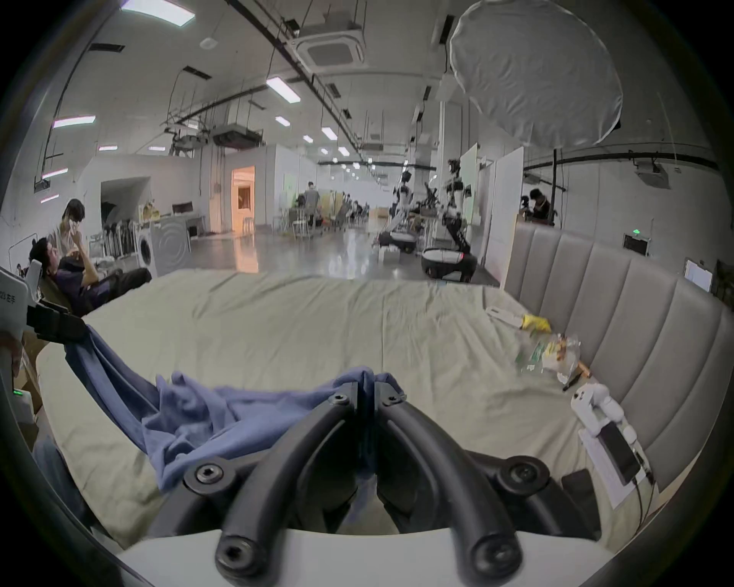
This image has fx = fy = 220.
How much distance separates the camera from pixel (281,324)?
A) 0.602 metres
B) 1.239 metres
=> A
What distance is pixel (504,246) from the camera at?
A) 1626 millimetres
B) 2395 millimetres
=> B
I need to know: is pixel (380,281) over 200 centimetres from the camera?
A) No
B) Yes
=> A
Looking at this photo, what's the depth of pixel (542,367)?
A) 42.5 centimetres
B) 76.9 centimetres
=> A
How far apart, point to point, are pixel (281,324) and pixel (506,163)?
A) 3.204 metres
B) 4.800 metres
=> A
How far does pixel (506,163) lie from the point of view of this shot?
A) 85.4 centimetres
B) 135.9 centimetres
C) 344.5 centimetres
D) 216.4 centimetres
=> D
